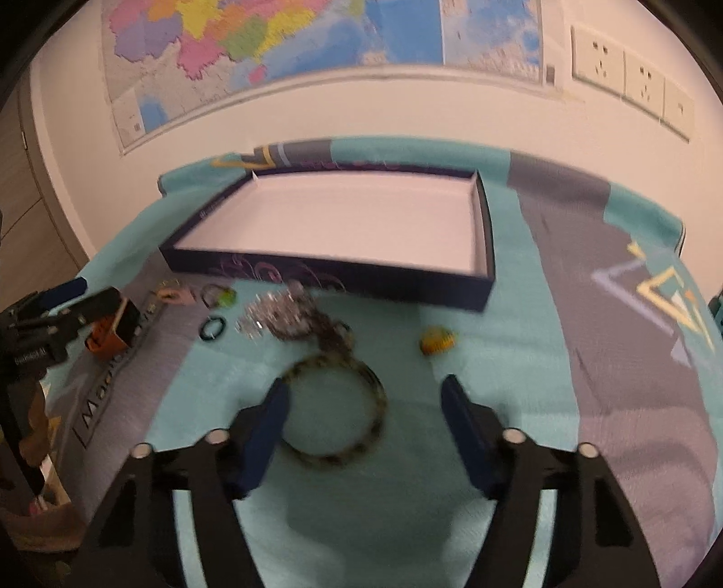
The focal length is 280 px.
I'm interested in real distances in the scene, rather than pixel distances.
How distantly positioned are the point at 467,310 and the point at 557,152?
0.320 metres

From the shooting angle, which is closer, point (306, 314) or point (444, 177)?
point (306, 314)

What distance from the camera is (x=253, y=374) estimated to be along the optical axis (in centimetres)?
15.2

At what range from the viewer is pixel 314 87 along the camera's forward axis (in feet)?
1.072

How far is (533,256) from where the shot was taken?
207 millimetres

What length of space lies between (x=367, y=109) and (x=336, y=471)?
16.34 inches

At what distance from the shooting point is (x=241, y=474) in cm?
5.8

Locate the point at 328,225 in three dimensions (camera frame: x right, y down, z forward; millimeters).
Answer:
(-32, -66, 261)

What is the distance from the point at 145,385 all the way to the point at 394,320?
0.187 m

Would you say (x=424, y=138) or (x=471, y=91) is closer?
(x=471, y=91)

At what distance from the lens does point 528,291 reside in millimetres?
179

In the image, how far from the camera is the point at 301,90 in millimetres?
332

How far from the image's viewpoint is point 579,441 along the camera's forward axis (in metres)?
0.097

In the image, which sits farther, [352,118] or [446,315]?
[352,118]

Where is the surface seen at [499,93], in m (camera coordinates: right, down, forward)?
(0.180, -0.270, 0.265)

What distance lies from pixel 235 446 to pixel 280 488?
0.202 ft

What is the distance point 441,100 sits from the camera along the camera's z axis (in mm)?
299
